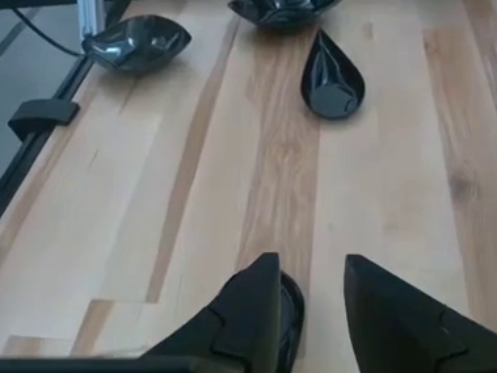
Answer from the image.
Operator: How far should I advance the hand so its fingertips are level with the black plate near column 285, row 4? Answer in a sentence.
Robot: The black plate near column 285, row 4 is 35.8cm ahead.
